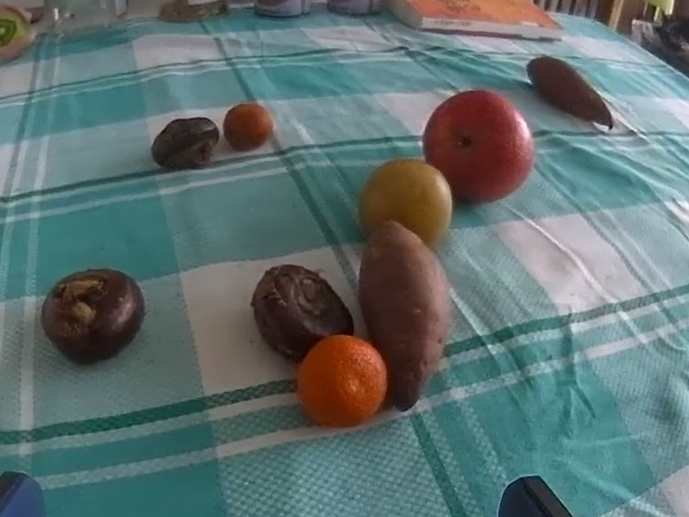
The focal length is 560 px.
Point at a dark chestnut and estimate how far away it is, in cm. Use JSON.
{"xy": [91, 314], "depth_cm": 22.0}
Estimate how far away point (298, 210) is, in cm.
30.3
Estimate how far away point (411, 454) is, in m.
0.204
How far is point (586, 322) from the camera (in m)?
0.249
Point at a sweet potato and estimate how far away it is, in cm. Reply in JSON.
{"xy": [402, 290], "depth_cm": 22.0}
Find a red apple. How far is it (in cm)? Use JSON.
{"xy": [478, 144], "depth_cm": 28.1}
